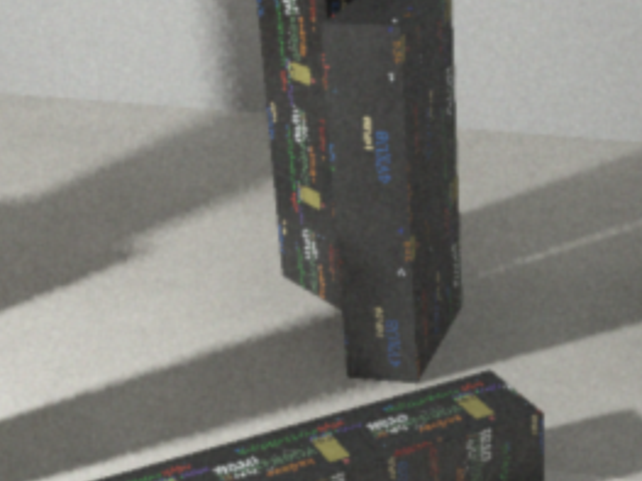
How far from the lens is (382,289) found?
684 mm

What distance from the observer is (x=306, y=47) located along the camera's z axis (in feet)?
2.43

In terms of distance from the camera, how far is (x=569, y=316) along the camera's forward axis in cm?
75.7

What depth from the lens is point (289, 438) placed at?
0.58 meters

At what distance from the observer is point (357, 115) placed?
0.65m

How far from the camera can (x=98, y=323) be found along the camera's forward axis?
31.21 inches

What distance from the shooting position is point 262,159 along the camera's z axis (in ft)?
3.38

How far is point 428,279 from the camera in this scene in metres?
0.70
